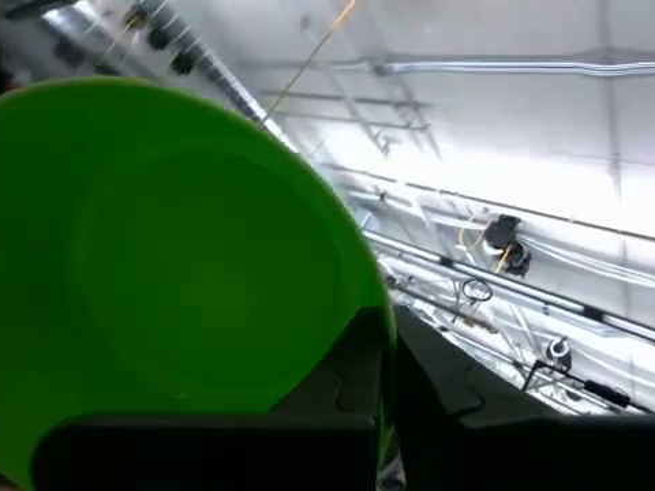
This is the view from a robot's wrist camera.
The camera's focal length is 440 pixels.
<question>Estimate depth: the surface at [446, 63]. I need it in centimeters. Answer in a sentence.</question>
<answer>The camera is separated from the surface at [446, 63] by 263.6 cm.</answer>
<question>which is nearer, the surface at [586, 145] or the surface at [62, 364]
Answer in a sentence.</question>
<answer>When the surface at [586, 145] and the surface at [62, 364] are compared by distance to the camera, the closer is the surface at [62, 364].</answer>
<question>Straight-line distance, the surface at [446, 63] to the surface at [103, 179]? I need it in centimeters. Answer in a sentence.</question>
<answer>In the real scene, the surface at [446, 63] and the surface at [103, 179] are separated by 283.8 cm, point to point.</answer>
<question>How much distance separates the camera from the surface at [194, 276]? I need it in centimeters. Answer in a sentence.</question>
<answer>The distance from the camera to the surface at [194, 276] is 14.4 cm.</answer>
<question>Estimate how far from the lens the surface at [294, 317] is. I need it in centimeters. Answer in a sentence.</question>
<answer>The estimated depth of the surface at [294, 317] from the camera is 14.3 cm.</answer>
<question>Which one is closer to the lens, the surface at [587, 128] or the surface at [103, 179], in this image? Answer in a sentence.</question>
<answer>Weighing the surface at [587, 128] against the surface at [103, 179] for camera distance, the nearer is the surface at [103, 179].</answer>
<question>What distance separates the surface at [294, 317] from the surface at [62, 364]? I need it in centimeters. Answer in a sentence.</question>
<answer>The 3D distance between the surface at [294, 317] and the surface at [62, 364] comes to 7.4 cm.</answer>
